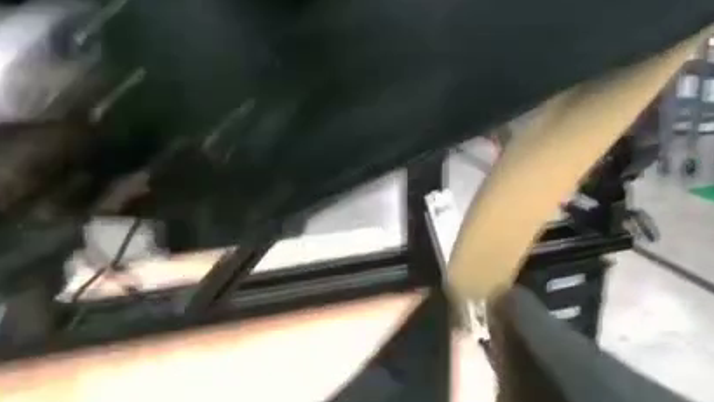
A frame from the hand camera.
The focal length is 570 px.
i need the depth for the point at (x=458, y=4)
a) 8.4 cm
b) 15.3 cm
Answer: a)
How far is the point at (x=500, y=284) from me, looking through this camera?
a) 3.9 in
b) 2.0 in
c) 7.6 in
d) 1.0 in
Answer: a)
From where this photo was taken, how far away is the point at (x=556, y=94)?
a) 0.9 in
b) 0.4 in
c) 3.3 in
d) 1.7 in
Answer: c)
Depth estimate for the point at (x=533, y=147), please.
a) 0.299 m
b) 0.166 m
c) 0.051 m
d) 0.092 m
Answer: d)
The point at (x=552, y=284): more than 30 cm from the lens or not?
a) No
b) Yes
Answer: b)
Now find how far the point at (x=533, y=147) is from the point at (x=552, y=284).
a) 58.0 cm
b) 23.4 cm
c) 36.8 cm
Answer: a)
